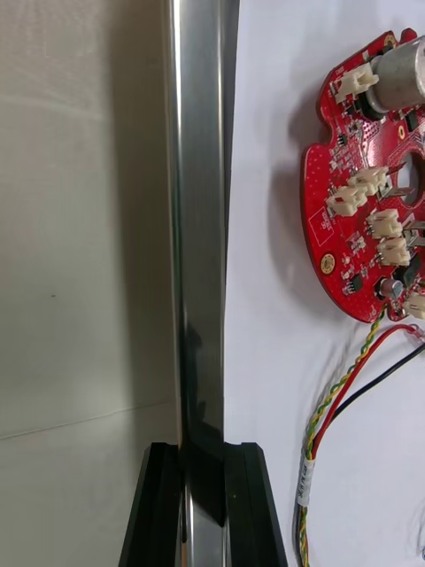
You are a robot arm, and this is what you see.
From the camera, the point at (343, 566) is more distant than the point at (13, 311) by 100 millimetres.
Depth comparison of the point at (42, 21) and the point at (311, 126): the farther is the point at (311, 126).
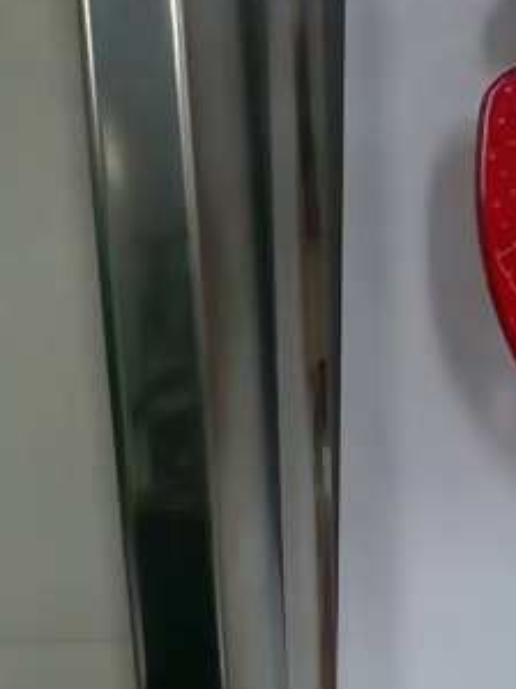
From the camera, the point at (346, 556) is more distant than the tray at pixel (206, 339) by 34 millimetres.
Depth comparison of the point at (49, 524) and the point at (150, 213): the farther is the point at (49, 524).
